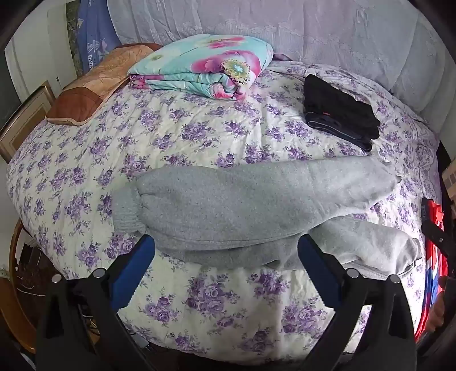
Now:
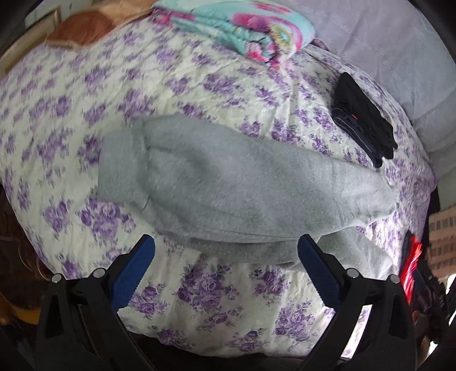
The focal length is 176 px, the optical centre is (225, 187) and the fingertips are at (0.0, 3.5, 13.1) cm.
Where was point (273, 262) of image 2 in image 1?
[257, 263]
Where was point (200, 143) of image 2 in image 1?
[174, 183]
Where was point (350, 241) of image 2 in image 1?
[341, 230]
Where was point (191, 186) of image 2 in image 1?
[172, 214]
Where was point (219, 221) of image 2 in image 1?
[195, 234]
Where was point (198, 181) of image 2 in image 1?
[176, 209]
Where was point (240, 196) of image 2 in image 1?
[210, 214]
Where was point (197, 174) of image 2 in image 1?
[175, 205]
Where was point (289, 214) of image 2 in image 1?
[262, 220]
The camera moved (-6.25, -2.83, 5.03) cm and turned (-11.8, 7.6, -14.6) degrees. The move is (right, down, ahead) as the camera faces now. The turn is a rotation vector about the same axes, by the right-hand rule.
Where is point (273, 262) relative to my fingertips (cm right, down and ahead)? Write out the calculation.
Match in image 1: (257, 263)
Lens distortion: small
Without the rotation = (257, 263) rotated by (11.8, -7.6, 14.6) degrees = (218, 225)
Shift in x = 218 - 273 = -55 px
Pixels from centre = 218 - 225 = -7 px
Depth = (focal length * move right - pixels from centre * move ahead) / shift = (176 * (-6.25) - (-7) * 5.03) / (-55) = (-1100 - (-35.21)) / (-55) = -1064.79 / (-55) = 19.4 cm
Right of the camera ≈ 5.7 cm
Down from the camera ≈ 9.0 cm
Offset = (right, down, depth) - fingertips = (5.7, 9.0, 19.4) - (0.0, 3.5, 13.1) = (5.7, 5.5, 6.3) cm
Between the fingers? no
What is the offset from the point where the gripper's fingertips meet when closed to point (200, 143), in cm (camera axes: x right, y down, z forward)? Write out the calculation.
Match in image 1: (174, 183)
Lens distortion: small
Without the rotation = (174, 183) rotated by (11.8, -7.6, 14.6) degrees = (153, 128)
Shift in x = 153 - 200 = -47 px
Pixels from centre = 153 - 225 = -72 px
Depth = (focal length * move right - pixels from centre * move ahead) / shift = (176 * (-6.25) - (-72) * 5.03) / (-47) = (-1100 - (-362.16)) / (-47) = -737.84 / (-47) = 15.7 cm
Right of the camera ≈ -2.3 cm
Down from the camera ≈ -4.1 cm
Offset = (right, down, depth) - fingertips = (-2.3, -4.1, 15.7) - (0.0, 3.5, 13.1) = (-2.3, -7.6, 2.6) cm
Between the fingers? no
